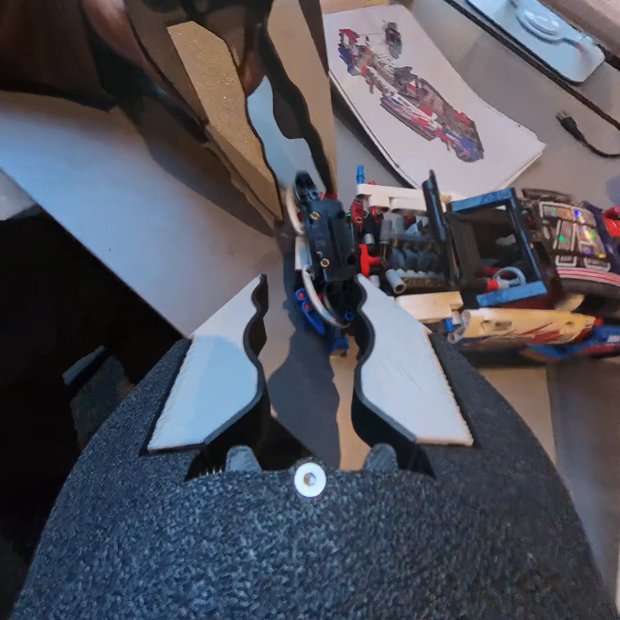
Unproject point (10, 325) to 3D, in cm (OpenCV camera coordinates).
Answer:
(-26.3, 1.3, 24.3)

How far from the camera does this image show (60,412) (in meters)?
0.29

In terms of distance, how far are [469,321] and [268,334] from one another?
12.2 centimetres

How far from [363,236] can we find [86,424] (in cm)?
84.5

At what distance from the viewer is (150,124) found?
0.21m

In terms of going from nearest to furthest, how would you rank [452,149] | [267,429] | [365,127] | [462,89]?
[267,429] → [365,127] → [452,149] → [462,89]

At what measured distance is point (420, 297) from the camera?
0.16 meters

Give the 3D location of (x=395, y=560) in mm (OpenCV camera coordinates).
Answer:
(13, 38, 43)

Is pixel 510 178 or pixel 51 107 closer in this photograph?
pixel 51 107

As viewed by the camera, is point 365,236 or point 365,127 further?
point 365,127

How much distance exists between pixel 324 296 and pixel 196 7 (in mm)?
154

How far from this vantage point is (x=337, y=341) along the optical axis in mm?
164

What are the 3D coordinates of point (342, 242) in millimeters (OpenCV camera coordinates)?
(20, -41, 160)

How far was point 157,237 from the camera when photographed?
18.4cm

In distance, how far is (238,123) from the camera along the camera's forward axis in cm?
14.7

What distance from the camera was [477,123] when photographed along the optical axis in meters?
0.30

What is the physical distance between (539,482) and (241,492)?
59 millimetres

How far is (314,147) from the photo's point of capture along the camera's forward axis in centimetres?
17.2

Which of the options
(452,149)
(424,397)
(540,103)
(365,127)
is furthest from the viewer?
(540,103)

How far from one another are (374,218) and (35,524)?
350mm

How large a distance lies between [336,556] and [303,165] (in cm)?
24.9

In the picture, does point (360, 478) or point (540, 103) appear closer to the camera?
point (360, 478)

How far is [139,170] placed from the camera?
197 mm
